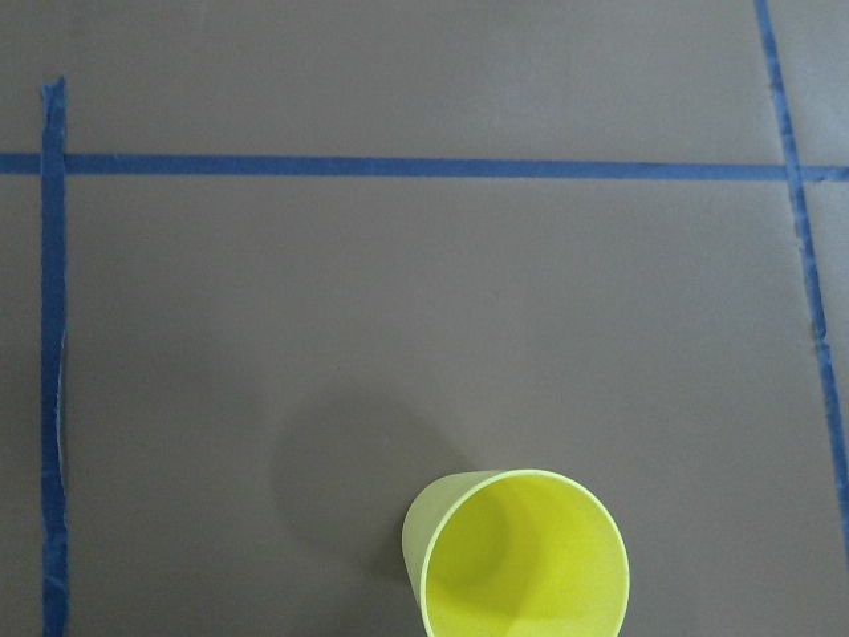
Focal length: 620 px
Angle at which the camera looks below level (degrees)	75
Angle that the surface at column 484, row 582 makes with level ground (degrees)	33
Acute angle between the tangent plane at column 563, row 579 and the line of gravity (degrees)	16
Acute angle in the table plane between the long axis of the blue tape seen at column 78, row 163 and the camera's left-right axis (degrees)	4
